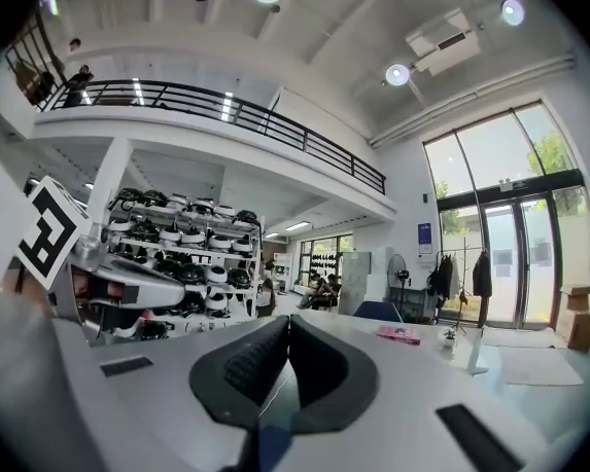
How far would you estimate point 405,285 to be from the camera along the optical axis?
308.2 cm

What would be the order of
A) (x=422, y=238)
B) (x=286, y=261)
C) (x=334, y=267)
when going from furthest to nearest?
(x=286, y=261) → (x=334, y=267) → (x=422, y=238)

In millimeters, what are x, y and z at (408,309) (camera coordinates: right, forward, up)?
(2504, 2804, -1588)

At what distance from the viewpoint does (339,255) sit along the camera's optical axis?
5589 mm

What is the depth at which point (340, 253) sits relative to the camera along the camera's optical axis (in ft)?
18.27

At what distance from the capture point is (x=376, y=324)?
0.93 meters

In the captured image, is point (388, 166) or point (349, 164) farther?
point (388, 166)

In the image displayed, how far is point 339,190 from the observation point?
265.1 cm

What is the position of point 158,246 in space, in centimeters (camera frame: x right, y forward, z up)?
(-154.7, 141.7, -10.5)

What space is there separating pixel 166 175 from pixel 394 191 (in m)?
5.59

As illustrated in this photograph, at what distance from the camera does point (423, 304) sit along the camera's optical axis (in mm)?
2617

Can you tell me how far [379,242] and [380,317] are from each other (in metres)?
3.30

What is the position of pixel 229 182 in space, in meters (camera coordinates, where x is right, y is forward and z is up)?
(-1.309, 2.893, 1.078)

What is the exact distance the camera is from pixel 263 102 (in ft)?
9.46

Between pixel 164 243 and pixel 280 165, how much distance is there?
1.81 meters

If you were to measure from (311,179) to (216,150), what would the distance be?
140.8cm

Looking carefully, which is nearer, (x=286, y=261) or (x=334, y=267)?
(x=334, y=267)

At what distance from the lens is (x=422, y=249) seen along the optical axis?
2944 mm

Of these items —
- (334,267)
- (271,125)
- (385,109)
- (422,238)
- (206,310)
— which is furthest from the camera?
(334,267)

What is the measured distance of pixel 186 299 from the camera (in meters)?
1.65

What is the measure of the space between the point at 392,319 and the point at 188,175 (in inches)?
157.75

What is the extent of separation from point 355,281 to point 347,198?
2.37m

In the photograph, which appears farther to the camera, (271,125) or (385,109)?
(385,109)
